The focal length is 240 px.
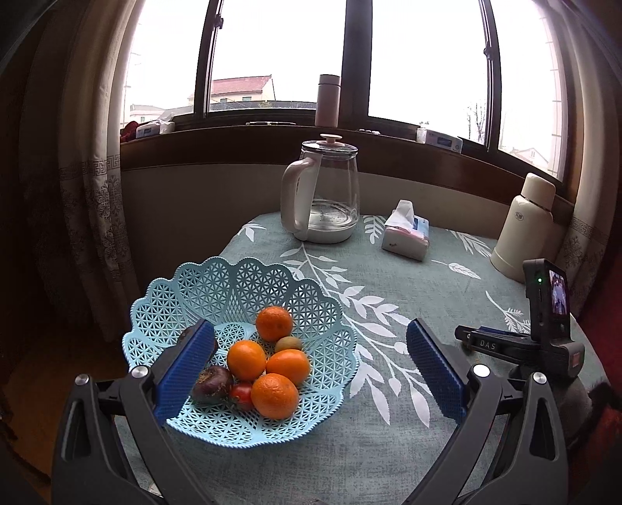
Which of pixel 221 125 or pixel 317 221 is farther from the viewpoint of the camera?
pixel 221 125

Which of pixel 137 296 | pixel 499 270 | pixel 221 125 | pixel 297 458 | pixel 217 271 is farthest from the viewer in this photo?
pixel 137 296

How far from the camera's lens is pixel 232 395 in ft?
0.557

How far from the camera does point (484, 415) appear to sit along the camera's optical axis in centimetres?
4.3

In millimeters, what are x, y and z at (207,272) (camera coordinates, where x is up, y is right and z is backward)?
(-21, -121, -267)

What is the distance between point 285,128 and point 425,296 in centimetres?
54.2

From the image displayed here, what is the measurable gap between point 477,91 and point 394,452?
1.070 metres

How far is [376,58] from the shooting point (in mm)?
590

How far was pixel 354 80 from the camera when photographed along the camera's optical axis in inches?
24.49

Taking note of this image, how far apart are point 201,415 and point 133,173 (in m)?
0.889

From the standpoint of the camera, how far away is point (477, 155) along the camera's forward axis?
661 mm

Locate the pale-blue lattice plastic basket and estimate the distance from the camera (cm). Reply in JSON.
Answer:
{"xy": [218, 284], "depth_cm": 27.3}

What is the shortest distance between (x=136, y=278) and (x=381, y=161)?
3.241 feet

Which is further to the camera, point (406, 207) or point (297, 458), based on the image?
point (406, 207)

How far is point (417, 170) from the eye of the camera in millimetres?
611

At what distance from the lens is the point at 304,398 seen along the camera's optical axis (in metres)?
0.186

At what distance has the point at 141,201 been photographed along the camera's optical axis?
2.378ft

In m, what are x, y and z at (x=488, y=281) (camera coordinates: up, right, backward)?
(-0.053, 0.364, -0.383)
